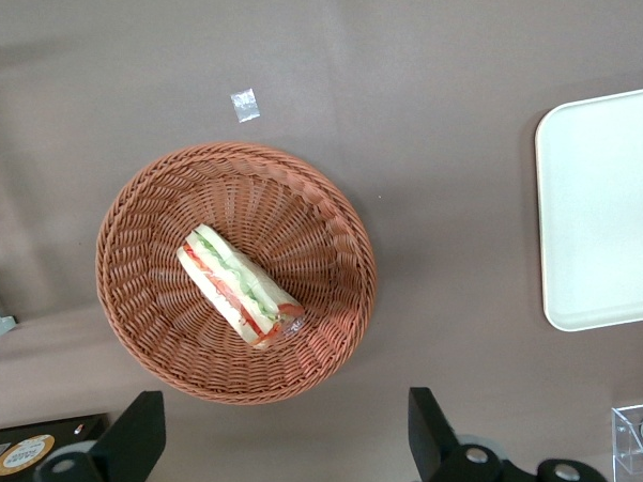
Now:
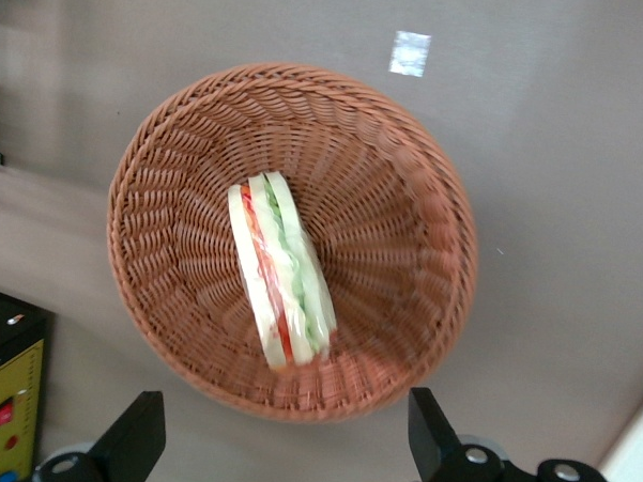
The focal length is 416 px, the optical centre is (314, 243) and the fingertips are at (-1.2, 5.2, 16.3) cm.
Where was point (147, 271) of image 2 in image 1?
[152, 340]
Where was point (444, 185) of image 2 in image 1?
[304, 175]
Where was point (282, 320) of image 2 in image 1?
[244, 312]
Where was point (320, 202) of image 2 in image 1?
[241, 229]
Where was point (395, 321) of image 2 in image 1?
[337, 281]
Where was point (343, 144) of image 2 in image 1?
[236, 183]
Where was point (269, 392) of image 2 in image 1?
[280, 379]
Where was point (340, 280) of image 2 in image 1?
[285, 274]
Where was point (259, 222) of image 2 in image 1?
[204, 262]
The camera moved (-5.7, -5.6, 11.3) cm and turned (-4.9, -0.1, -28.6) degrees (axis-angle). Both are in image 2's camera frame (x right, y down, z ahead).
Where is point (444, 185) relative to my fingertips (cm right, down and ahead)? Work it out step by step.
Same point in image 1: (304, 175)
Lens distortion: small
With the camera's turn undone = (304, 175) rotated by (4.9, 0.1, 28.6) degrees = (348, 143)
Shift in x = 348 − 444 = -96 px
Pixels from centre = 348 − 314 = 34 px
Depth = (focal length × move right − pixels from centre × move ahead) / shift = (416 × (-5.7) − 34 × 11.3) / (-96) = (-2371.2 − 384.2) / (-96) = -2755.4 / (-96) = 28.7 cm
Right of the camera = (x − centre x) × depth / focal length = (444 − 314) × 28.7 / 416 = 9.0 cm
Down from the camera = (y − centre y) × depth / focal length = (185 − 243) × 28.7 / 416 = -4.0 cm
Offset = (right, down, depth) − fingertips = (9.0, -4.0, 28.7) − (-1.2, 5.2, 16.3) = (10.2, -9.2, 12.4) cm
Would the fingertips close on that exact spot? no
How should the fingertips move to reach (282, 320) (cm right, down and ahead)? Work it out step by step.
Same point in image 1: (244, 312)
Lens distortion: small
With the camera's turn undone = (244, 312) rotated by (4.9, 0.1, 28.6) degrees = (230, 236)
Shift in y = 236 − 320 = -84 px
Pixels from centre = 236 − 243 = -7 px
Depth = (focal length × move down − pixels from centre × move ahead) / shift = (416 × (-5.6) − (-7) × 11.3) / (-84) = (-2329.6 − (-79.1)) / (-84) = -2250.5 / (-84) = 26.8 cm
Right of the camera = (x − centre x) × depth / focal length = (282 − 314) × 26.8 / 416 = -2.1 cm
Down from the camera = (y − centre y) × depth / focal length = (320 − 243) × 26.8 / 416 = 5.0 cm
Offset = (right, down, depth) − fingertips = (-2.1, 5.0, 26.8) − (-1.2, 5.2, 16.3) = (-0.9, -0.2, 10.5) cm
Would the fingertips close on that exact spot? no
